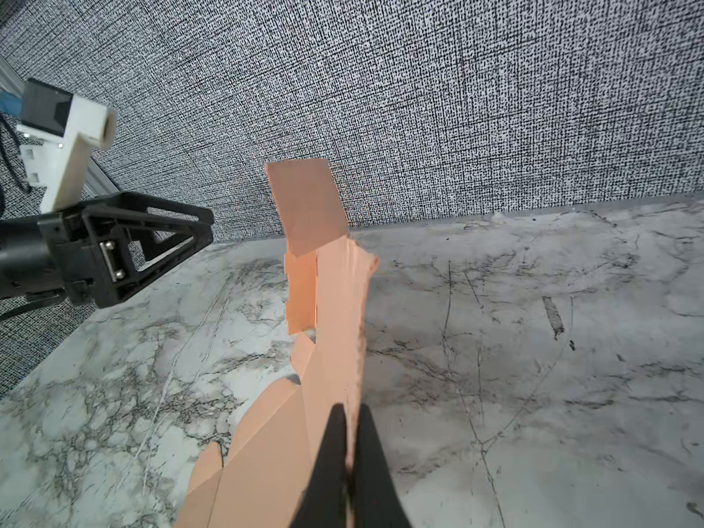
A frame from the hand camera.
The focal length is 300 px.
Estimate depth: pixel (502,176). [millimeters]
400
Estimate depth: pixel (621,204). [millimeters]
342
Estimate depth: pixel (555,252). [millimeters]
324
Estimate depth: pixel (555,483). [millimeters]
201
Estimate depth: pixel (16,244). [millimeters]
217
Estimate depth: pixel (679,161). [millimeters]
325
